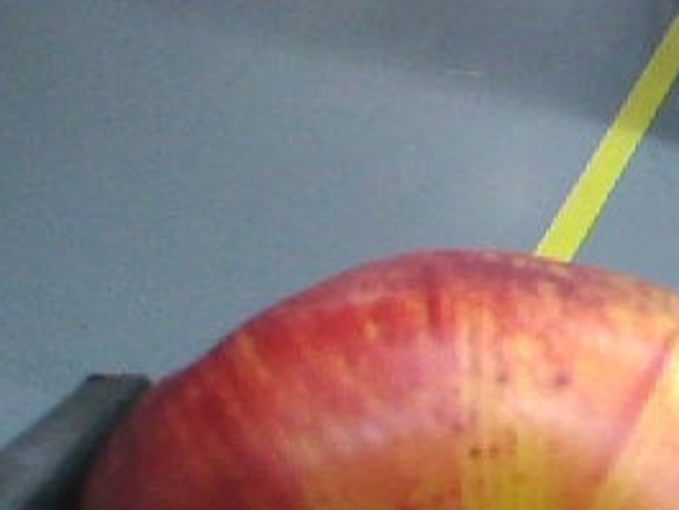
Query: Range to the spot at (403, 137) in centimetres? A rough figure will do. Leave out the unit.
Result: 200
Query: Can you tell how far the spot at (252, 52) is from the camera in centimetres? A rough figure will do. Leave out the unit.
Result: 222
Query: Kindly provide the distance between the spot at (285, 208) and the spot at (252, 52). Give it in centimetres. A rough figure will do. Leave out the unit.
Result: 42
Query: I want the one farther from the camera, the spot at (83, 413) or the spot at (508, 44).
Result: spot at (508, 44)
